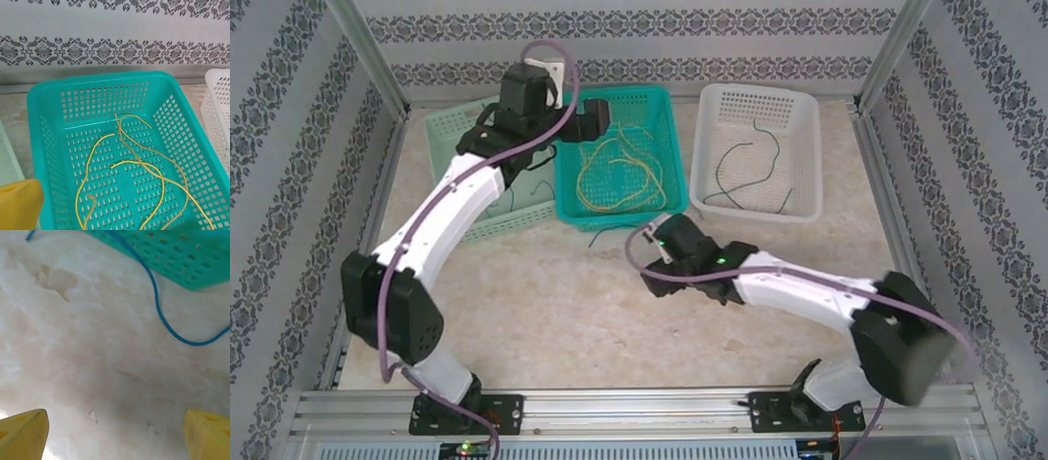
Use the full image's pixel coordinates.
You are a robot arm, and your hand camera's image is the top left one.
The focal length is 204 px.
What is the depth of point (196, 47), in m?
0.507
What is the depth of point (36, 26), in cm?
35.3
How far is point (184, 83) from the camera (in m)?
0.573
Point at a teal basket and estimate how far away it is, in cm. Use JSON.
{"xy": [48, 94], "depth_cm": 31.8}
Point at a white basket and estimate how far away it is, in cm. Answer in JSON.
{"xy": [213, 79], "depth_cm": 45.2}
